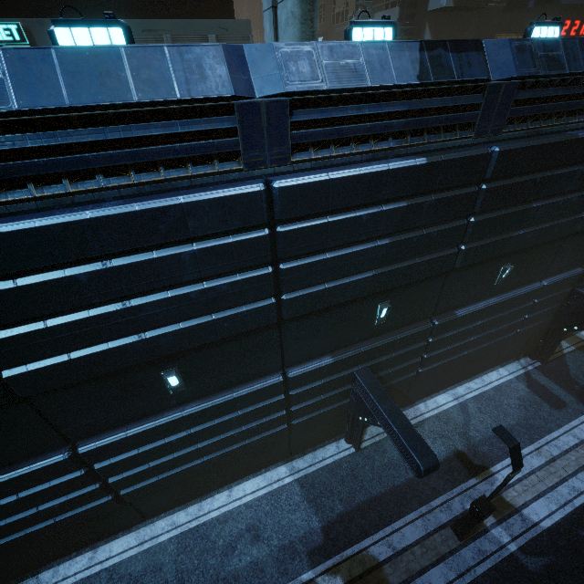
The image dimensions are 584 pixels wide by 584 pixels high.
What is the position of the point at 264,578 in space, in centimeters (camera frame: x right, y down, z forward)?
(-94, 970, 987)

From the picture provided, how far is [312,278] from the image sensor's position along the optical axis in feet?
24.4

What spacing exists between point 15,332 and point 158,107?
15.9 feet

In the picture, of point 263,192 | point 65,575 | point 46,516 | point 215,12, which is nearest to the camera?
point 263,192

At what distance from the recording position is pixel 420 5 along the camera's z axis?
54.6ft

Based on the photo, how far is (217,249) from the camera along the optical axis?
6.02 meters

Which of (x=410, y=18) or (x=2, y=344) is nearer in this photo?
(x=2, y=344)

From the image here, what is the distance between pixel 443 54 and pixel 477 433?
14.7m

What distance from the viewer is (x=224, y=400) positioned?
8766mm

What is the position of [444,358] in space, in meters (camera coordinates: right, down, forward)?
(6.72, 2.91, 12.84)

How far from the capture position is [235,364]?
8398 mm

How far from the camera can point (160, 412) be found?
8.45 meters

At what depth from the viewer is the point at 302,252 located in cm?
687

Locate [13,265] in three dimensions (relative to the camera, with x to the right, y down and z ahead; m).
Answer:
(-4.60, -0.44, 4.82)

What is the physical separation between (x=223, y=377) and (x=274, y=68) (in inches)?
294

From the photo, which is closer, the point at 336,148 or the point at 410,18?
the point at 336,148

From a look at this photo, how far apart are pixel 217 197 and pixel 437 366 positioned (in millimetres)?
12041

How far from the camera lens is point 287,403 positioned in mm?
10633

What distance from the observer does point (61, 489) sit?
820cm

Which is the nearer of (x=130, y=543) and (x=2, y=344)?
(x=2, y=344)

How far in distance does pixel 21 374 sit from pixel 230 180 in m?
5.76

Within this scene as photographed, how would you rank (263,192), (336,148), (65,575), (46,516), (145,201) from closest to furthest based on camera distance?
(145,201) < (263,192) < (336,148) < (46,516) < (65,575)

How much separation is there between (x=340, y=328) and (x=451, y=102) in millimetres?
6464
